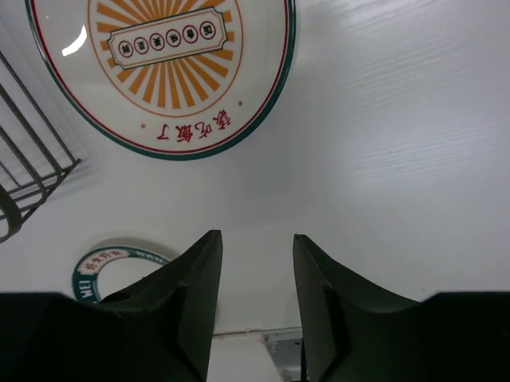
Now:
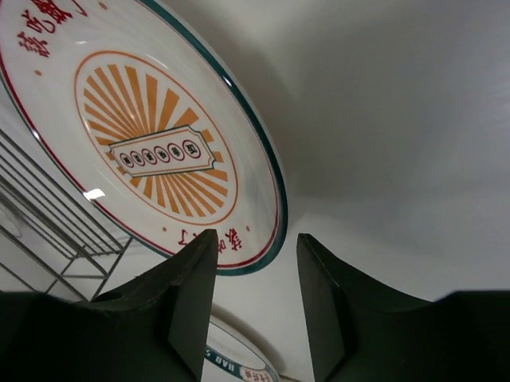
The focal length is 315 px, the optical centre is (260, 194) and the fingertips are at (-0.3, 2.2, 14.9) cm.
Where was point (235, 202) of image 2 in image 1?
[232, 82]
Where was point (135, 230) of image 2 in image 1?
[110, 126]
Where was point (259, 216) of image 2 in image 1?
[255, 89]
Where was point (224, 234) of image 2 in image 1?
[211, 118]
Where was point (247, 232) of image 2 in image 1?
[239, 107]
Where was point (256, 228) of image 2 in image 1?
[250, 100]
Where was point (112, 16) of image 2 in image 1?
out of view
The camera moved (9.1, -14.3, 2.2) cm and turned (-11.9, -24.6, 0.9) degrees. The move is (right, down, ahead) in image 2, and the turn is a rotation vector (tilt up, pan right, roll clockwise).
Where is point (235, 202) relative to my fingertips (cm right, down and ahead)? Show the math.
Match in image 1: (232, 82)
Lens distortion: small
With the camera's turn undone = (232, 82) rotated by (11.9, 24.6, -0.9) degrees = (374, -10)
Parallax in y = -10 - 202 = -212 px
Pixels from centre = -10 - 194 = -204 px
Depth = (focal length * move down - pixels from centre * move ahead) / parallax = (315 * (-14.3) - (-204) * 2.2) / (-212) = (-4504.5 - (-448.8)) / (-212) = -4055.7 / (-212) = 19.1 cm
Right of the camera = (x - centre x) * depth / focal length = (235 - 260) * 19.1 / 315 = -1.5 cm
Down from the camera = (y - centre y) * depth / focal length = (202 - 194) * 19.1 / 315 = 0.5 cm
From the fingertips = (right, down, depth) - fingertips = (-1.5, 0.5, 19.1) - (-0.3, 2.2, 14.9) = (-1.2, -1.7, 4.2) cm
Would closing now pinch that exact spot? no
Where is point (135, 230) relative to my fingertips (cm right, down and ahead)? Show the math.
Match in image 1: (110, 126)
Lens distortion: small
With the camera's turn undone = (110, 126) rotated by (11.9, 24.6, -0.9) degrees = (250, 65)
Parallax in y = 65 - 230 = -165 px
Pixels from centre = 65 - 194 = -129 px
Depth = (focal length * move down - pixels from centre * move ahead) / parallax = (315 * (-14.3) - (-129) * 2.2) / (-165) = (-4504.5 - (-283.8)) / (-165) = -4220.7 / (-165) = 25.6 cm
Right of the camera = (x - centre x) * depth / focal length = (135 - 260) * 25.6 / 315 = -10.2 cm
Down from the camera = (y - centre y) * depth / focal length = (230 - 194) * 25.6 / 315 = 2.9 cm
From the fingertips = (right, down, depth) - fingertips = (-10.2, 2.9, 25.6) - (-0.3, 2.2, 14.9) = (-9.9, 0.7, 10.7) cm
Would closing now pinch that exact spot? no
